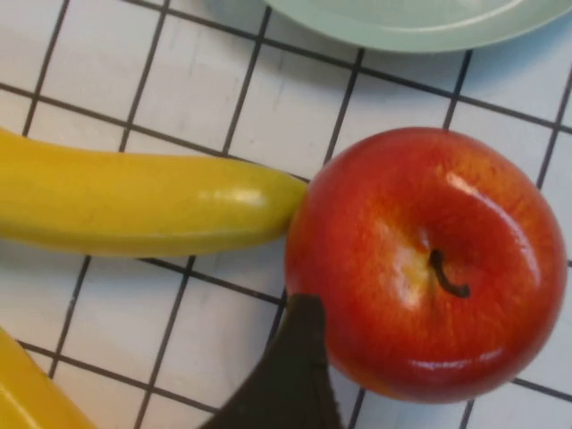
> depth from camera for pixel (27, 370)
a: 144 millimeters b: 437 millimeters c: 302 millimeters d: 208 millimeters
d
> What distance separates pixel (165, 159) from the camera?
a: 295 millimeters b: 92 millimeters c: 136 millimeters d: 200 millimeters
d
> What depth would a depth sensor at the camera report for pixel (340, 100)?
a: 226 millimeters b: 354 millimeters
a
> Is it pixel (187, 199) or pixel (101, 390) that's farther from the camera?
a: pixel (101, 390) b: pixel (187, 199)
a
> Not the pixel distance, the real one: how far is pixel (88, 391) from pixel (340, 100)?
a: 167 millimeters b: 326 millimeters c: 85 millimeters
a
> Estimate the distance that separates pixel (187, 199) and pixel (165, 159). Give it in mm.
22 millimeters.
